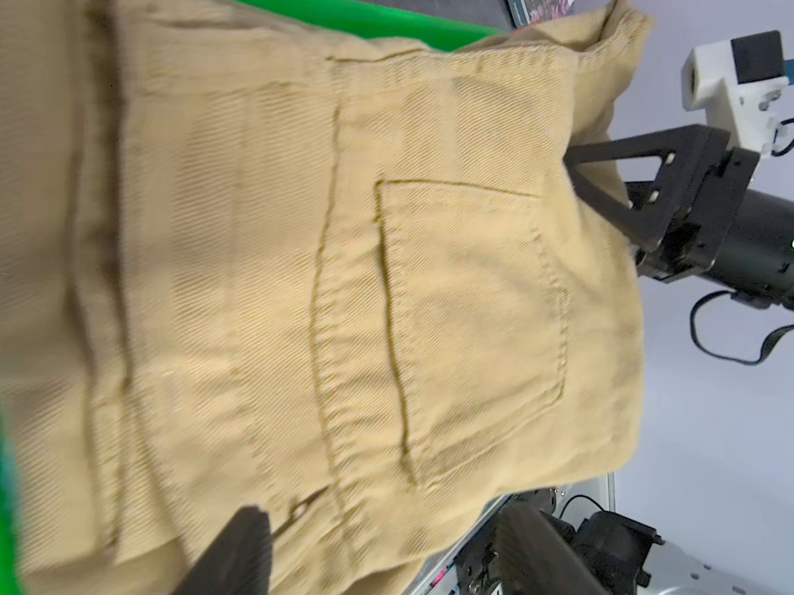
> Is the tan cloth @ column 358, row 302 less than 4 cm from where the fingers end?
no
